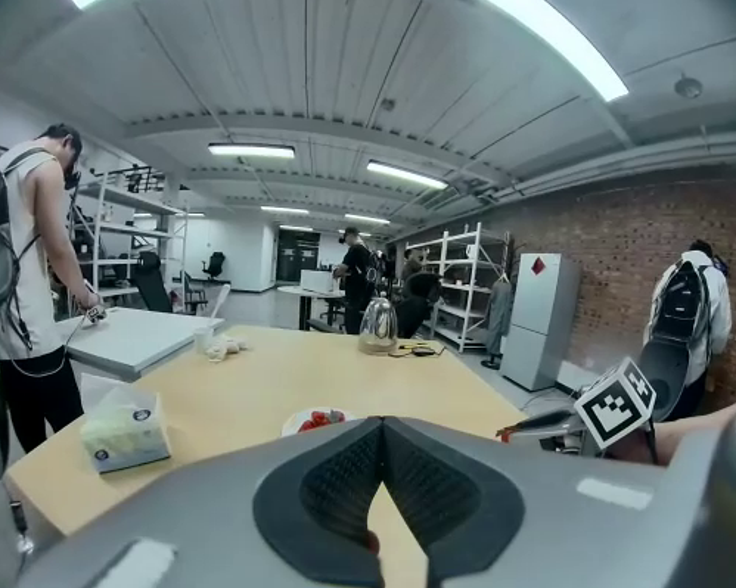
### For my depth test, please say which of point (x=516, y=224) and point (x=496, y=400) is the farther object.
point (x=516, y=224)

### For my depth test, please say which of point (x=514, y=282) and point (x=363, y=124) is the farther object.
point (x=514, y=282)

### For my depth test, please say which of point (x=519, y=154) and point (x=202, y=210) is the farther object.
point (x=202, y=210)

